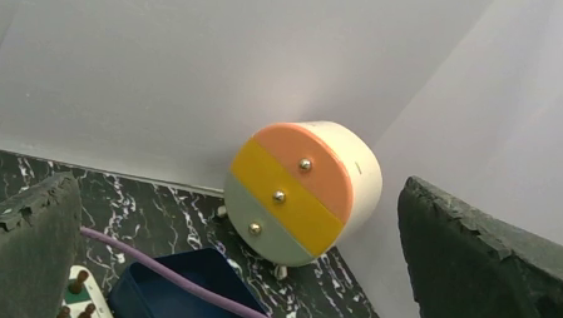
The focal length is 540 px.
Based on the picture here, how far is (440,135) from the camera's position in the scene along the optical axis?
110.1 centimetres

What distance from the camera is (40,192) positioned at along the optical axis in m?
0.123

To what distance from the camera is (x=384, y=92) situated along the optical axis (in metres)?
1.135

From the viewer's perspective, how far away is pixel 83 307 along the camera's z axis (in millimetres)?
684

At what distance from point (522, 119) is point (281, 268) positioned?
1.645 feet

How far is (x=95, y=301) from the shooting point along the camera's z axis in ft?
2.307

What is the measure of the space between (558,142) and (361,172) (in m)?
0.330

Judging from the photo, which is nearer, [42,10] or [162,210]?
[42,10]

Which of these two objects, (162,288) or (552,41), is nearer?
(162,288)

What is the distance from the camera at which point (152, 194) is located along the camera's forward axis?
0.959m

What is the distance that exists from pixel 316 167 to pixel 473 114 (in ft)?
1.180

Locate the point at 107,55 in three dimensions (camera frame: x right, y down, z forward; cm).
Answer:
(-27.2, -16.1, 81.9)

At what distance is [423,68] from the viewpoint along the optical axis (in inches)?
44.50

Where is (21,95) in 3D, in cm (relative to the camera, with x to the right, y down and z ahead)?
(-39.7, -9.6, 79.8)

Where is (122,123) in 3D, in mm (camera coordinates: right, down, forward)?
(-272, -61, 909)

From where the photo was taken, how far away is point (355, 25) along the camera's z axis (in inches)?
38.92

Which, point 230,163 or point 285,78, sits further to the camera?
point 230,163

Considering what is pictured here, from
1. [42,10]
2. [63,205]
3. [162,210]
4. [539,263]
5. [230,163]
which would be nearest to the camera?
[539,263]

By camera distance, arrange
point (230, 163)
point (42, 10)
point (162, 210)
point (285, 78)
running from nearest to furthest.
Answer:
point (42, 10) < point (162, 210) < point (285, 78) < point (230, 163)

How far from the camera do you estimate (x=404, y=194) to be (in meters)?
0.151

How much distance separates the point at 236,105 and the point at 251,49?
0.387 ft

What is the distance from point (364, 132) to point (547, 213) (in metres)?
0.400

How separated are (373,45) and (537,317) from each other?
993 mm
